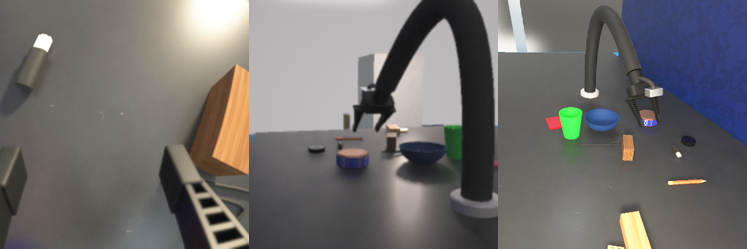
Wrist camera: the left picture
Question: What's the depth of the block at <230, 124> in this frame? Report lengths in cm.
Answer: 13.5cm.

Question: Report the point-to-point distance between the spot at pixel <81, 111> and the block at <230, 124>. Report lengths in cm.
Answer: 11.3cm.

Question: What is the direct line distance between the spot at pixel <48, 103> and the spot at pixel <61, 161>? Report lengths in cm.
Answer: 4.9cm.

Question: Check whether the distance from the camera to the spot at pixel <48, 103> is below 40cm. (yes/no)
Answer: Yes.

